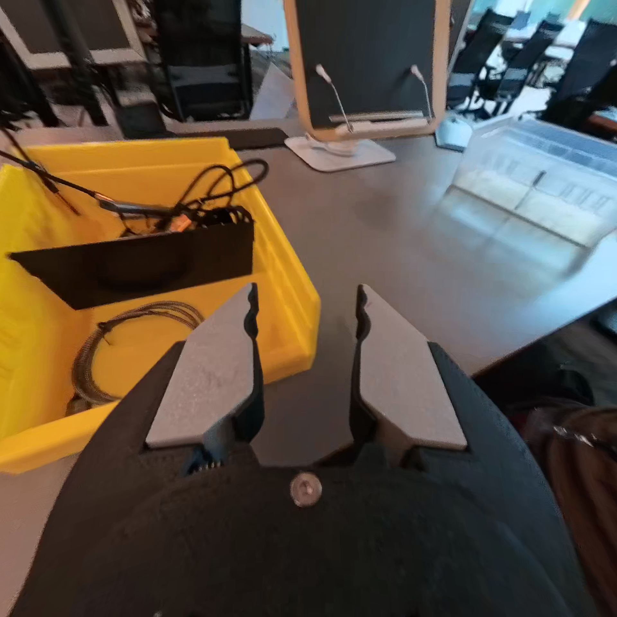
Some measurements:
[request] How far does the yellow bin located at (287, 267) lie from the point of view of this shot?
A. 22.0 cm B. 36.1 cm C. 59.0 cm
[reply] A
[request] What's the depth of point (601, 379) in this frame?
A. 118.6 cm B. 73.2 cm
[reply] A
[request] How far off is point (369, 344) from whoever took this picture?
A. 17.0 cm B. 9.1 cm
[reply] B
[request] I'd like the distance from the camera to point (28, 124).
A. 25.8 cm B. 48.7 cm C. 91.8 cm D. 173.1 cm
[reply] D
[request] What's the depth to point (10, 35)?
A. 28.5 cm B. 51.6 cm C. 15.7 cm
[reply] B
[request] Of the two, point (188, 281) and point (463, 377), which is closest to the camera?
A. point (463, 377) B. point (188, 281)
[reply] A
